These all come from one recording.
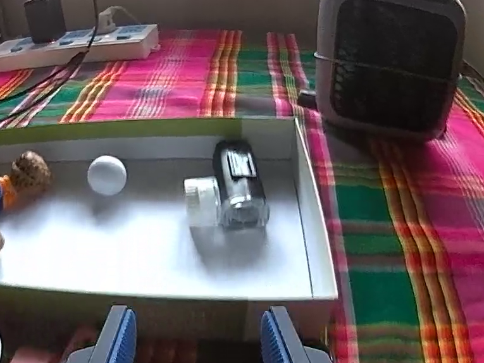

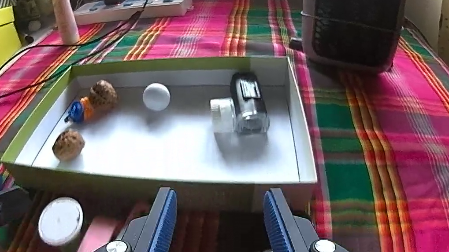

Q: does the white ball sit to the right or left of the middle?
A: left
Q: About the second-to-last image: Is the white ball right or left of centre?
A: left
